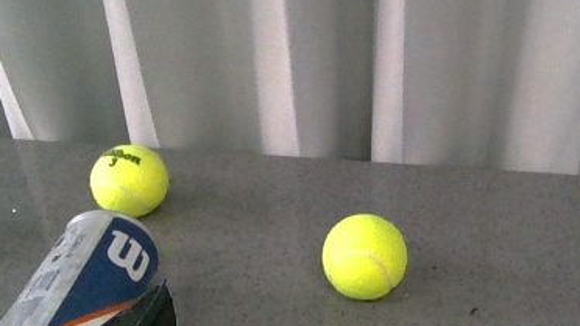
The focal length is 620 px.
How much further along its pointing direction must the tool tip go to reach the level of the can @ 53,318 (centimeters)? Around 20.3 centimeters to go.
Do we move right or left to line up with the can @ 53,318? Left, no doubt.
